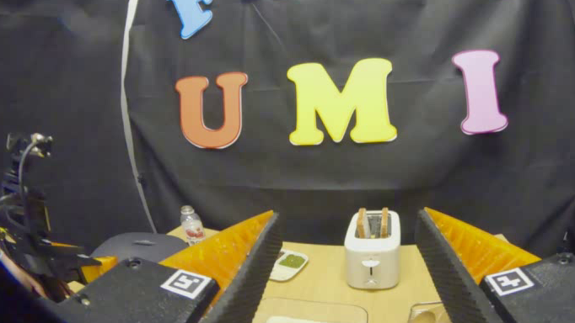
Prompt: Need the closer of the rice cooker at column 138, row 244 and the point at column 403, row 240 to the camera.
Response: The nearer one is the rice cooker at column 138, row 244.

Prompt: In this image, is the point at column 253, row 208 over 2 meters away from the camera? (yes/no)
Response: no

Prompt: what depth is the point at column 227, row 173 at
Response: 99.2 centimeters from the camera.

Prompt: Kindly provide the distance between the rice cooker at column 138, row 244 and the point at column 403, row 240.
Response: ~79.7 centimeters

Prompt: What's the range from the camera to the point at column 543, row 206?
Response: 63.6 centimeters.

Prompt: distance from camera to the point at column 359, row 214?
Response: It's 66.7 centimeters away.

